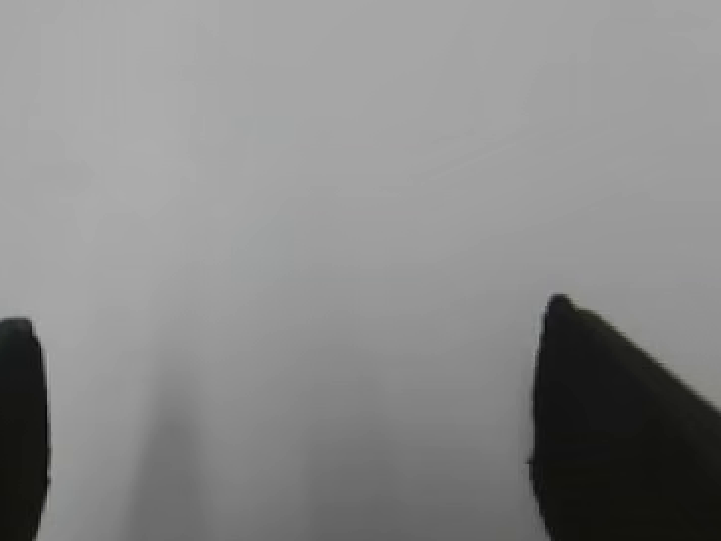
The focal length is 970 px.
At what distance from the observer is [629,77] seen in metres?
0.21

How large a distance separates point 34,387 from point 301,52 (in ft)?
0.44

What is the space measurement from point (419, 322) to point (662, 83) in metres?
0.08

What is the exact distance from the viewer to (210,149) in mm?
213

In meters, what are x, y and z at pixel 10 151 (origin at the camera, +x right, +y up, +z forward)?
(-0.081, 0.027, 0.218)

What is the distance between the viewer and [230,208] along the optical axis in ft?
0.67

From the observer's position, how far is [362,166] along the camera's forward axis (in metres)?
0.21

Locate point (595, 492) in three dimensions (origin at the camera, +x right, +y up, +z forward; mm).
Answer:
(24, -23, 105)

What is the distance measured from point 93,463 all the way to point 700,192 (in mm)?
126

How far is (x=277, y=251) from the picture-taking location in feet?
0.64

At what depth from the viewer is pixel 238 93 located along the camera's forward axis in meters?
0.22

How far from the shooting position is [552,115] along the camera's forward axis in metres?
0.21

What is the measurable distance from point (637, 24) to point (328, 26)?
72 mm

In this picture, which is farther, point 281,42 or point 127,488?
point 281,42

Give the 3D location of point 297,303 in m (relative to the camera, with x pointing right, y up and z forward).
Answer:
(-0.012, -0.006, 0.189)

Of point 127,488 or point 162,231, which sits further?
point 162,231

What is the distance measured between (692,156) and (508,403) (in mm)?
68

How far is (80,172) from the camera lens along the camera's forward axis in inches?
8.38

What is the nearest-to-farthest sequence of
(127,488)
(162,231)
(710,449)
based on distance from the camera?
(710,449)
(127,488)
(162,231)

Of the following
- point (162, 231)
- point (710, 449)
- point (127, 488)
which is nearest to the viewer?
point (710, 449)

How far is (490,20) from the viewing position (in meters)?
0.23

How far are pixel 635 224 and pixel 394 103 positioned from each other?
59 millimetres

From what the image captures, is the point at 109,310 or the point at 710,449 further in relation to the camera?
the point at 109,310
